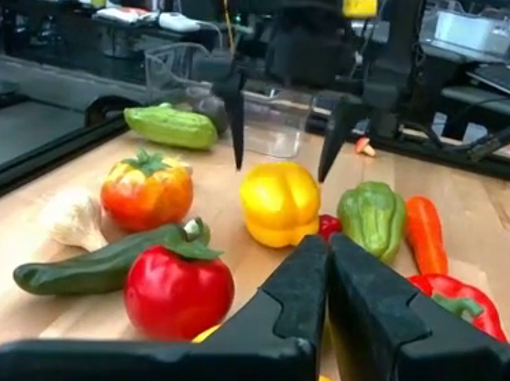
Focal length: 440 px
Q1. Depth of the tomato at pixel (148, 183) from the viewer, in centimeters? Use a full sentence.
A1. From the viewpoint of this photo, the tomato at pixel (148, 183) is 38.9 centimeters away.

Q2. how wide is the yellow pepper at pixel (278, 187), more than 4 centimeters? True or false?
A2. true

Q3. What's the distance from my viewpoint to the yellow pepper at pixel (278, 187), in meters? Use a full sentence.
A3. Measured from the camera, the yellow pepper at pixel (278, 187) is 0.410 meters away.

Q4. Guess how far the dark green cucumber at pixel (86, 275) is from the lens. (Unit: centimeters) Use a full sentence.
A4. Seen from the camera, the dark green cucumber at pixel (86, 275) lies at a depth of 31.6 centimeters.

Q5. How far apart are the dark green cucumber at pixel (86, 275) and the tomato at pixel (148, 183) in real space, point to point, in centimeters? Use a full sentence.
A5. Between the dark green cucumber at pixel (86, 275) and the tomato at pixel (148, 183), the distance is 10.0 centimeters.

